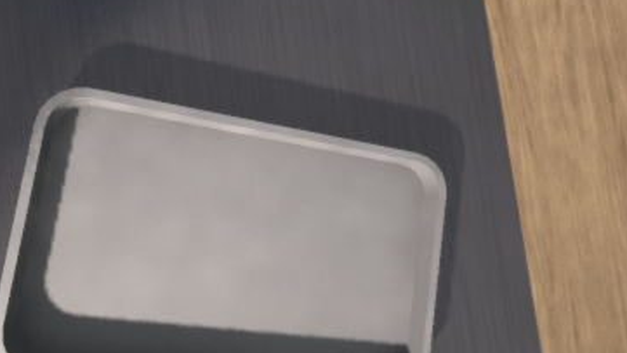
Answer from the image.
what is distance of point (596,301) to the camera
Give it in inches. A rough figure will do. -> Estimated at 53 in.
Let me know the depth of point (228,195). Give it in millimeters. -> Around 254 mm.
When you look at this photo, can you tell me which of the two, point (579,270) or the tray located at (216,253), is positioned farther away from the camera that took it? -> That would be point (579,270).
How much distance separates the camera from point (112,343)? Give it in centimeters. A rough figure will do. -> I'd estimate 23 cm.
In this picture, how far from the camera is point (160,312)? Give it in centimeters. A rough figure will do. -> Point (160,312) sits about 24 cm away.
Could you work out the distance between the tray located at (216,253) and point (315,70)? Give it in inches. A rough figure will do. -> Close to 5 in.
